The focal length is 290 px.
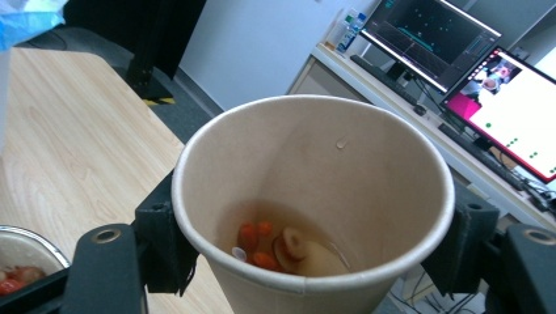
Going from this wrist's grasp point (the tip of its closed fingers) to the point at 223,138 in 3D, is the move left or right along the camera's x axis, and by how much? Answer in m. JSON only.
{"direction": "left", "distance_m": 0.027}

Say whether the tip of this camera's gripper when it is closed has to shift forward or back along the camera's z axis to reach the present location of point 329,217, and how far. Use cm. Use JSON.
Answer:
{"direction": "forward", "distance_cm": 2.1}

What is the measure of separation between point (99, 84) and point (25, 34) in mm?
369

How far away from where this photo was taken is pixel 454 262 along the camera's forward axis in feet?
0.233

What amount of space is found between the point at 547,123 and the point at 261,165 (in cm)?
170.5

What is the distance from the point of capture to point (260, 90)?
1.604 meters

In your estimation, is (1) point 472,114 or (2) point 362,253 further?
(1) point 472,114

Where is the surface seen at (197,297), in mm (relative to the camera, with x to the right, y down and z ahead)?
(-97, 171, 344)

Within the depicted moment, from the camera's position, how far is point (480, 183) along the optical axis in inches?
45.66

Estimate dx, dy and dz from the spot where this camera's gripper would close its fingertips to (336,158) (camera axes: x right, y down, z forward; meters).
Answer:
(0.015, -0.006, 0.004)

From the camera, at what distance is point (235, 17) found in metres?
1.549

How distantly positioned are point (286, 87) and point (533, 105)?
45.47 inches

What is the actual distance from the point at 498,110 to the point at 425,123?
1.405ft

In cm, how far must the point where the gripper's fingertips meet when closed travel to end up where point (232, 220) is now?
3.3

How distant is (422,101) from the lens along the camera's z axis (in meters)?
1.750

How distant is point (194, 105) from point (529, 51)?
332.8cm

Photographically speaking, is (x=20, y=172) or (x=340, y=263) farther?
(x=20, y=172)

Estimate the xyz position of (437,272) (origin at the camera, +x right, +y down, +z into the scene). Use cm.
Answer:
(4.4, 3.2, 7.8)

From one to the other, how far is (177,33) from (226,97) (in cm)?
43.7

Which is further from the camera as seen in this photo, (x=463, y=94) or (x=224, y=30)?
(x=224, y=30)

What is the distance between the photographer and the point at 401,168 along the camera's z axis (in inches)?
3.56

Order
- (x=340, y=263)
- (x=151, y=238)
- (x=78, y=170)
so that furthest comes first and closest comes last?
1. (x=78, y=170)
2. (x=340, y=263)
3. (x=151, y=238)

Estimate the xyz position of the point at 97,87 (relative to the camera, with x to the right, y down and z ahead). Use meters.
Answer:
(-0.337, -0.132, 0.531)

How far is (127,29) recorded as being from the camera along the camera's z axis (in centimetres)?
153.1

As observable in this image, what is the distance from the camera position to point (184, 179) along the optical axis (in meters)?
0.076

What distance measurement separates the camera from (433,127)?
1293mm

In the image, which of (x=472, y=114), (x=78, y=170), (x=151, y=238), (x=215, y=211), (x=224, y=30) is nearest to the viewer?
(x=151, y=238)
